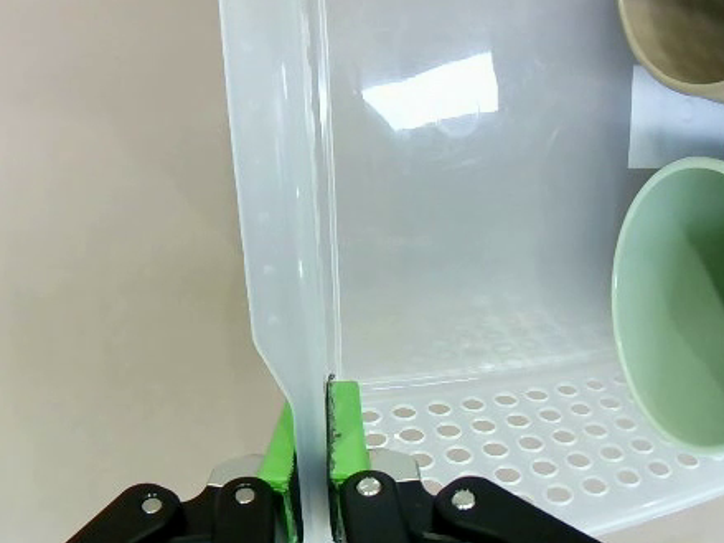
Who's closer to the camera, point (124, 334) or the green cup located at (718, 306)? The green cup located at (718, 306)
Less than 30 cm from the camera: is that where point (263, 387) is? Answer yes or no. Yes
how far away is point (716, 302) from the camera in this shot Approx. 18.3 cm
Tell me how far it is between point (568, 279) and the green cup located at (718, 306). Approx. 5.8 cm
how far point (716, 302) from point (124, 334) Approx. 22.9 cm
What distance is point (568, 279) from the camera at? Approx. 21.6 cm
